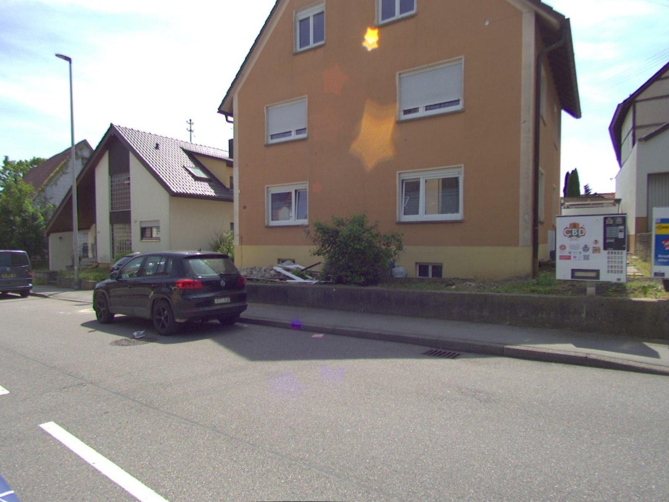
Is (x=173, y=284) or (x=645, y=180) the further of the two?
(x=645, y=180)

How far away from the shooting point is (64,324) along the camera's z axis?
9411 millimetres

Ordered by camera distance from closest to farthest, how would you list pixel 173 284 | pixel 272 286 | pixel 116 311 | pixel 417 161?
pixel 173 284 < pixel 116 311 < pixel 272 286 < pixel 417 161

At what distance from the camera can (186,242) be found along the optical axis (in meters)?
20.9

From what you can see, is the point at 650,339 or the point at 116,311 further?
the point at 116,311

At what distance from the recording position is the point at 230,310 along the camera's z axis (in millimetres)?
8042

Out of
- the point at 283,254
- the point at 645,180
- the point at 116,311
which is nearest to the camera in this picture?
the point at 116,311

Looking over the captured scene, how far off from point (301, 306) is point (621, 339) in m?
6.33

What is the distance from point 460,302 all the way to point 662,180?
40.2 feet

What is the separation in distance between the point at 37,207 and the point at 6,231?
3.19m

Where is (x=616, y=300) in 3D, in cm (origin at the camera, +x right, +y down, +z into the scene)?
(432, 74, 679)

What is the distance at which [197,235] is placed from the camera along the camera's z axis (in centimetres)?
2154

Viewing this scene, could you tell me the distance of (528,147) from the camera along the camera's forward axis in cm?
1046

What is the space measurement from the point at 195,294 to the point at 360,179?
6796mm

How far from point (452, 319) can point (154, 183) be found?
17357mm

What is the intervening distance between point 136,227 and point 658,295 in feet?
69.9

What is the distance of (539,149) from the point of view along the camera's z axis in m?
10.6

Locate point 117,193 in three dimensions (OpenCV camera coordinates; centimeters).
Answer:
(-1233, -318, 2280)

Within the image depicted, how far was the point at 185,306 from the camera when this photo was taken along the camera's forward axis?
7.52m

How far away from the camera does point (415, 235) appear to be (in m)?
11.9

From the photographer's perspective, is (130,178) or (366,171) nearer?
(366,171)

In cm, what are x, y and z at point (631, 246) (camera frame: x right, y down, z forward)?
(441, -6, 659)

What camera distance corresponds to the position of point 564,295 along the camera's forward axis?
25.2ft
